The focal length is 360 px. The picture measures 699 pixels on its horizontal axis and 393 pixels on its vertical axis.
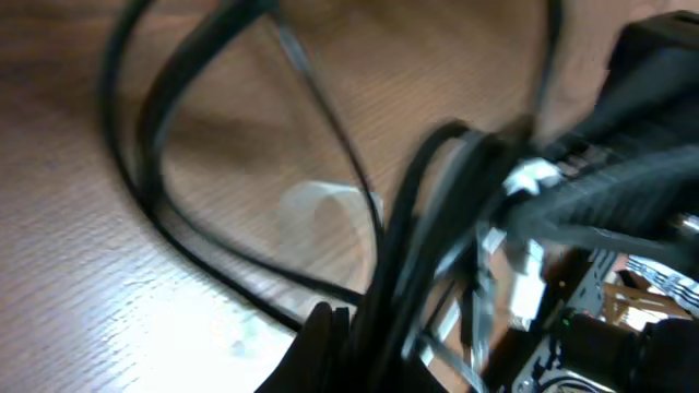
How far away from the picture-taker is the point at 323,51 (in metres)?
0.23

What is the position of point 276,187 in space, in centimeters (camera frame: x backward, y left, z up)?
(-21.8, 4.6, 0.6)

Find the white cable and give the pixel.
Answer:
[528, 286]

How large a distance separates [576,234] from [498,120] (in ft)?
0.84

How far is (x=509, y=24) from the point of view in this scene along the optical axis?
0.35 meters

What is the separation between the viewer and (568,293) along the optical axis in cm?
40.7

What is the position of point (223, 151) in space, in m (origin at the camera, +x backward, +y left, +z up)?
(-0.198, 0.072, 0.026)

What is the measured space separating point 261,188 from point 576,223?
0.16 metres

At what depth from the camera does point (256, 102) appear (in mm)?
207

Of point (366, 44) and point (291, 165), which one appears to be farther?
point (366, 44)

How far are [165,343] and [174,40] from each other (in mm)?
159

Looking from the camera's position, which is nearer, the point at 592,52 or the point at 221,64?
the point at 221,64

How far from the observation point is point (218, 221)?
0.655 feet

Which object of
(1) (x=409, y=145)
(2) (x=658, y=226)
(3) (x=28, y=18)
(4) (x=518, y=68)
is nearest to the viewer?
(2) (x=658, y=226)

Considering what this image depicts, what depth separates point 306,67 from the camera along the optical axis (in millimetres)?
224

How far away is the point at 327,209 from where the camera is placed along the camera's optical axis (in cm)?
24.1

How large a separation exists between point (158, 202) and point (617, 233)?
0.657 ft

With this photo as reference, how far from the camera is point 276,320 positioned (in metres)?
0.23
